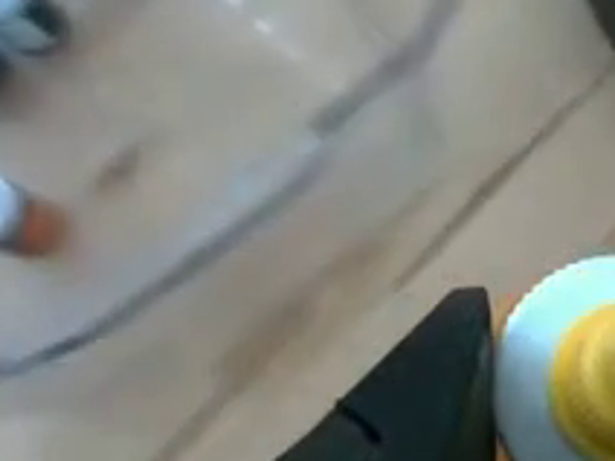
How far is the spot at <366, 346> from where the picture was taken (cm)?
about 27.4 centimeters
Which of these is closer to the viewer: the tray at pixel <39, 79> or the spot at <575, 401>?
the spot at <575, 401>
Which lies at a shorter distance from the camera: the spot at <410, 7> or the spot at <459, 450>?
the spot at <459, 450>
